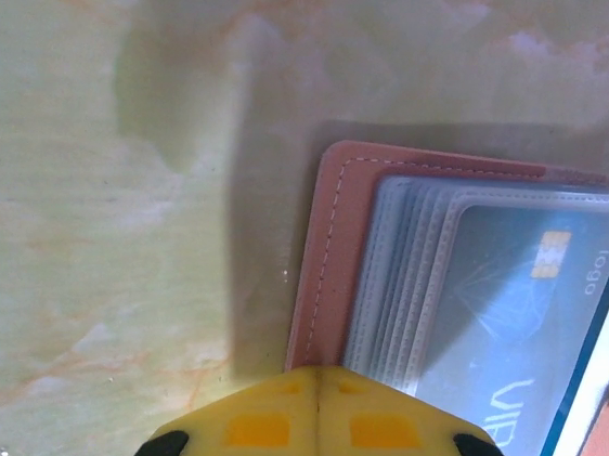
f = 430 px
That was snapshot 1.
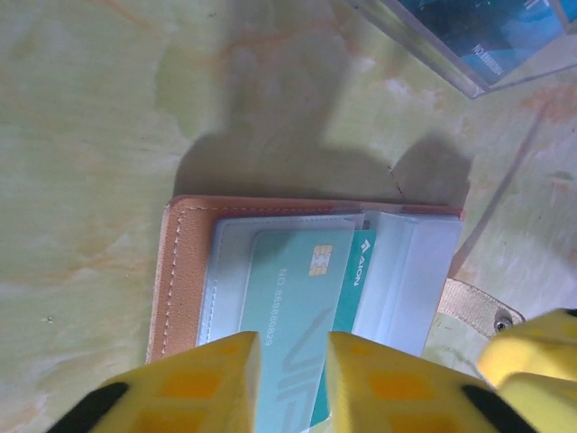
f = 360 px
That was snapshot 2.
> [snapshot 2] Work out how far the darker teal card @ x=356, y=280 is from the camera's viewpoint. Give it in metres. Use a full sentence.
Along the camera's viewing axis, the darker teal card @ x=356, y=280 is 0.136 meters out.
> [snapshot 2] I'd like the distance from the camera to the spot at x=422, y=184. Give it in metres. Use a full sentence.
Seen from the camera, the spot at x=422, y=184 lies at a depth of 0.163 meters.
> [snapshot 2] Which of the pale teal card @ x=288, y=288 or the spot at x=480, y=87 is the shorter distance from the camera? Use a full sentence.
Of the spot at x=480, y=87 and the pale teal card @ x=288, y=288, the one nearer the lens is the pale teal card @ x=288, y=288.
